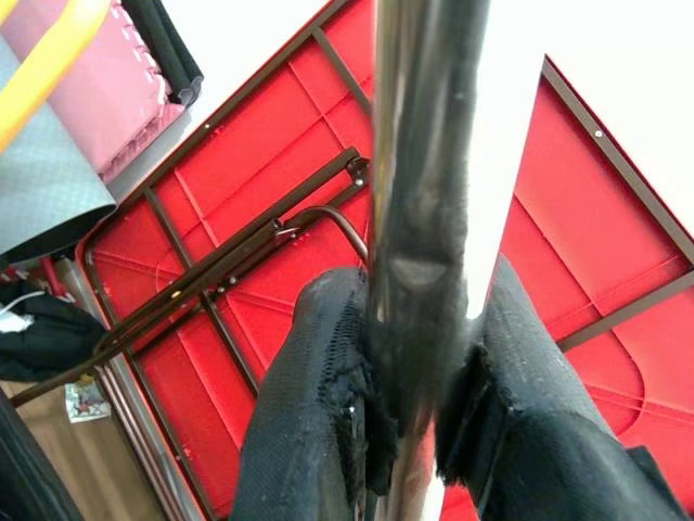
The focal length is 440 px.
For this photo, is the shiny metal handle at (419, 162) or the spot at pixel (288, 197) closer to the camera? the shiny metal handle at (419, 162)
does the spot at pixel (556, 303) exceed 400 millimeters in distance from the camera yep
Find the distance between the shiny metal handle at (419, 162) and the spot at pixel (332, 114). 674 millimeters
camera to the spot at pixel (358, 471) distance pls 68 millimeters
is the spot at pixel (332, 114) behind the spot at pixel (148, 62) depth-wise nope
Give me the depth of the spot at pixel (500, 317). 70 millimeters
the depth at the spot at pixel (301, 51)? 728 millimeters
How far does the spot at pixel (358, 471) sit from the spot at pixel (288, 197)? 613 millimeters
